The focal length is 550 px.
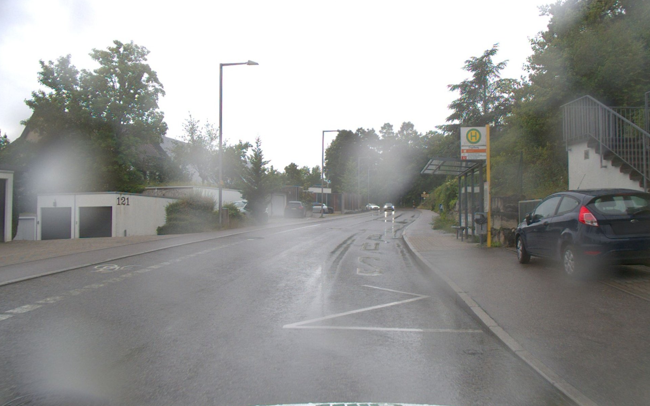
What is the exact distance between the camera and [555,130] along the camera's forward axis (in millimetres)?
16601

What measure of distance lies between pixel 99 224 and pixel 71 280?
21705 millimetres

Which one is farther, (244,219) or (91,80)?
(91,80)

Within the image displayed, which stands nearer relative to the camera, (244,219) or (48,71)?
(244,219)

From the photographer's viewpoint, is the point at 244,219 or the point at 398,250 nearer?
the point at 398,250

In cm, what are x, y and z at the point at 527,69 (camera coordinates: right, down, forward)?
(689, -434, 1861)

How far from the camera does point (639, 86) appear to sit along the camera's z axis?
15.7 meters

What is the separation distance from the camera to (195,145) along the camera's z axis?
45565 millimetres

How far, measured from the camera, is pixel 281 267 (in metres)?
12.8

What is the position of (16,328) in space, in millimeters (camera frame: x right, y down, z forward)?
(-3533, 1374, 6338)

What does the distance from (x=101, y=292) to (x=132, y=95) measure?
31118 millimetres

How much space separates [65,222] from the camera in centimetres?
3135

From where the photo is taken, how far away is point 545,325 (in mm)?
6465

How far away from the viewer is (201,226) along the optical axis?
25.8m

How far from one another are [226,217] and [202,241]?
29.4 ft

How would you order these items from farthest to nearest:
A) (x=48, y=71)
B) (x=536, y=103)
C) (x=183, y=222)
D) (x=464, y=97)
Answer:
1. (x=464, y=97)
2. (x=48, y=71)
3. (x=183, y=222)
4. (x=536, y=103)

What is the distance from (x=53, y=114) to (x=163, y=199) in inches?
459

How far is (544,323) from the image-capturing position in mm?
6531

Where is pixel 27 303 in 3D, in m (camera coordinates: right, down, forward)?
(-4.18, 1.35, 7.78)

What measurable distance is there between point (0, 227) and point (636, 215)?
19605mm

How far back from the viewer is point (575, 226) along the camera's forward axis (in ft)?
29.9

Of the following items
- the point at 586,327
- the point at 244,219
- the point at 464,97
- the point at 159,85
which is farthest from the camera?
the point at 464,97

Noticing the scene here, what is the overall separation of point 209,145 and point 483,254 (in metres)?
36.8
